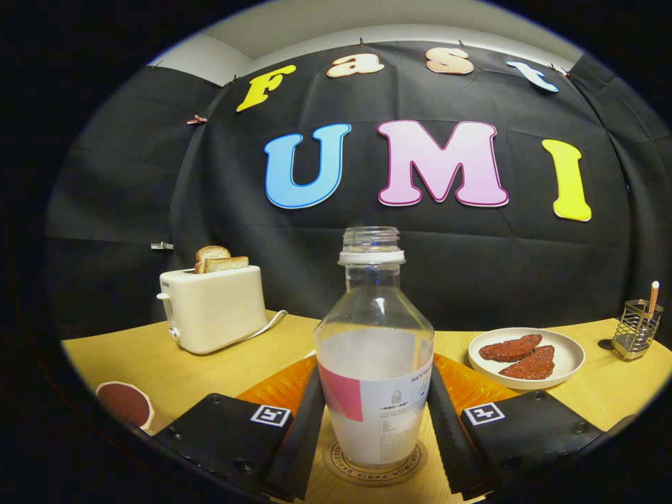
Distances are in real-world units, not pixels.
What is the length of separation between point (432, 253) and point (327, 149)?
47.0 cm

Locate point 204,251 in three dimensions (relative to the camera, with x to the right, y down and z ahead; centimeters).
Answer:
(-29.9, -0.4, 45.5)

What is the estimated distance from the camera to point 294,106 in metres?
0.709

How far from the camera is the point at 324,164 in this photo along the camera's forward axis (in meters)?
0.650

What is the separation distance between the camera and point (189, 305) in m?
0.335

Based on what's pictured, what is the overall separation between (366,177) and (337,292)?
0.376 metres

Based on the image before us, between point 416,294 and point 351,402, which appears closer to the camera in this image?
point 351,402

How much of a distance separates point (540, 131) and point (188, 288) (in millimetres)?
995

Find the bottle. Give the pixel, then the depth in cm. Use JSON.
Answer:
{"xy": [374, 350], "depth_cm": 8.7}

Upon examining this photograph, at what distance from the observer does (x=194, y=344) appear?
0.331m

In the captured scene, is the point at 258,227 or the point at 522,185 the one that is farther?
the point at 258,227

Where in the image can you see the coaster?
[373, 466]

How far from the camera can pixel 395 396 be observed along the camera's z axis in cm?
8.2

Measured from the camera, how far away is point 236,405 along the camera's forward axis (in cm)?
6.9

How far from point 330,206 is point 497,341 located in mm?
565

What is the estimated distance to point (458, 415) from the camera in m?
0.059

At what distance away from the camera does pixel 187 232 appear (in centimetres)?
95.5

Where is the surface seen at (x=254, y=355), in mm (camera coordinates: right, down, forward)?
(-160, 214, 366)

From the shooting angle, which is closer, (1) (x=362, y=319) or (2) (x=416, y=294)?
(1) (x=362, y=319)
